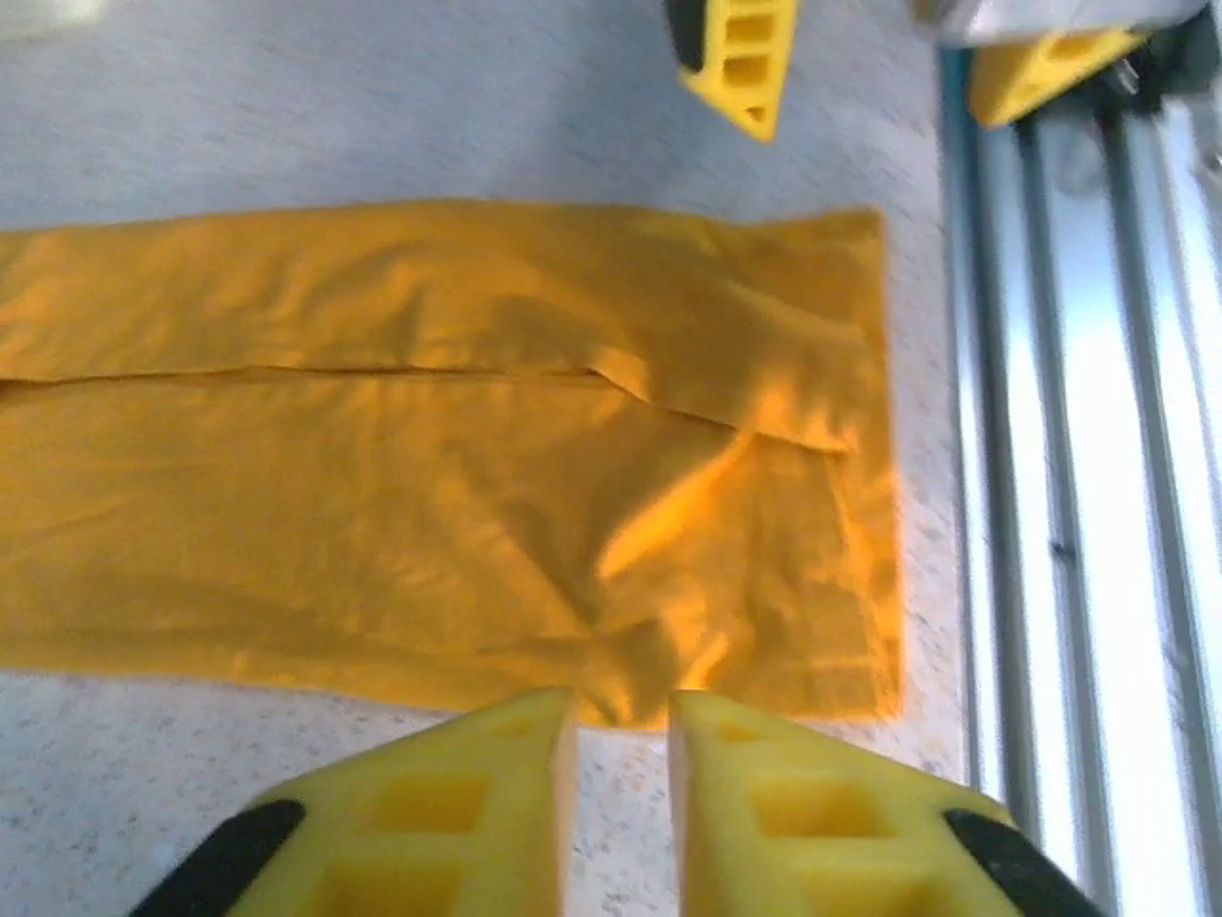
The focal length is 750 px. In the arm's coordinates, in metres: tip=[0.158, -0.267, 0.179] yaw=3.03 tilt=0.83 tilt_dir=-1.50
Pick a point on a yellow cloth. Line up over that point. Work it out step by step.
Yellow cloth: pixel (447, 453)
Spot straight below the gripper: (724, 727)
Error right in the picture ≈ -0.104 m
Error up in the picture ≈ 0.102 m
Picture right, in the arm's axes = (cos(yaw), sin(yaw)) = (cos(3.03), sin(3.03)) = (-0.994, 0.111)
Picture up, in the arm's axes = (-sin(yaw), cos(yaw)) = (-0.111, -0.994)
Move = error right × picture right + error up × picture up = -0.104 × (-0.994, 0.111) + 0.102 × (-0.111, -0.994) = (0.092, -0.113) m
Goal = tip + move = (0.158, -0.267) + (0.092, -0.113) = (0.250, -0.380) m
Length of the move = √(0.092² + (-0.113)²) = 0.146 m
Lined up before the move (within 0.02 m)? 0.146 ≥ 0.02, so no
